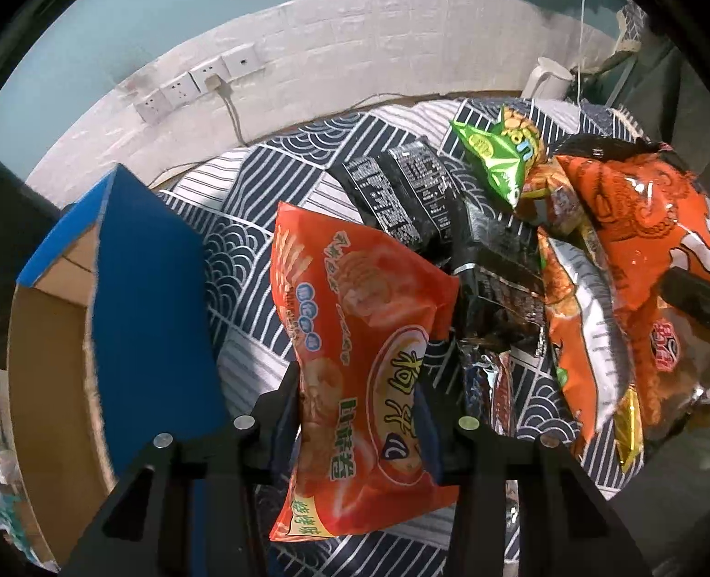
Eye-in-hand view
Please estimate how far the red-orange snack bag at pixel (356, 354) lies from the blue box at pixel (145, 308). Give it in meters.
0.119 m.
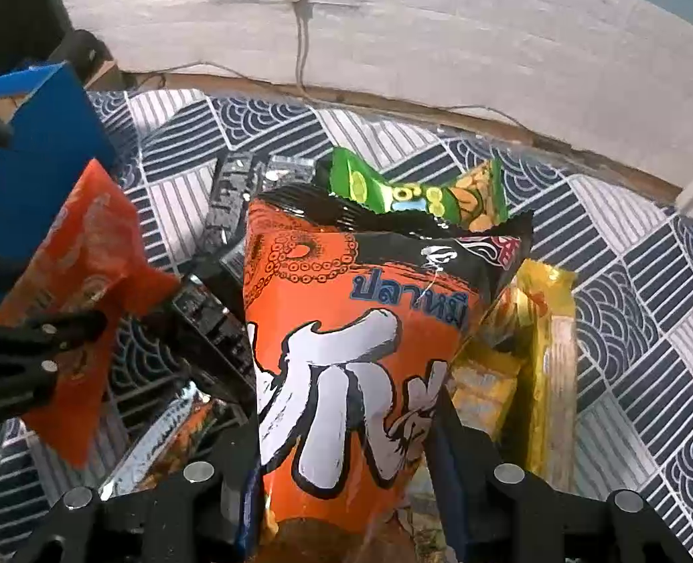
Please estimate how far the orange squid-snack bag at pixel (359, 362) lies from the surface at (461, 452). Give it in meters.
0.031 m.
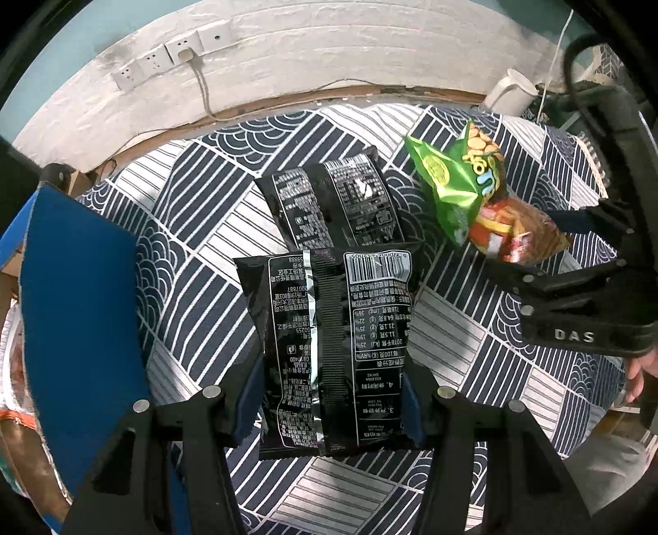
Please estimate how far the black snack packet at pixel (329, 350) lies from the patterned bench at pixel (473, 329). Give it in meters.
0.144 m.
